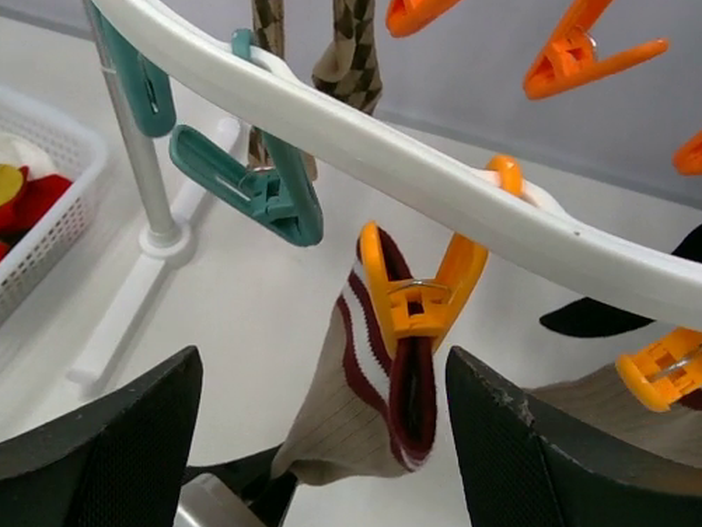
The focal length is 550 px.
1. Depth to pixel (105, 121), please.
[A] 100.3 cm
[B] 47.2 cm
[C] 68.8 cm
[C]
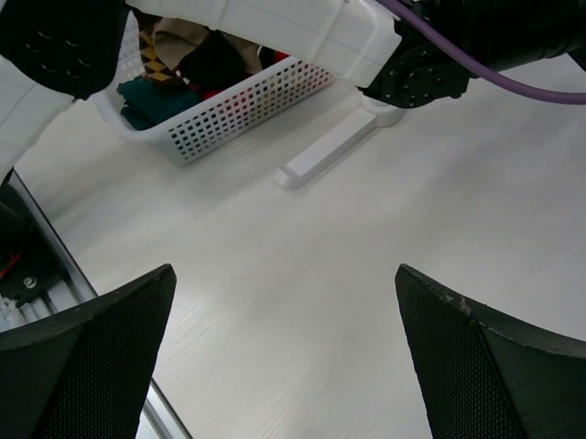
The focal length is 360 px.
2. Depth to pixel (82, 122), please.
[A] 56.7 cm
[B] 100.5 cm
[A]
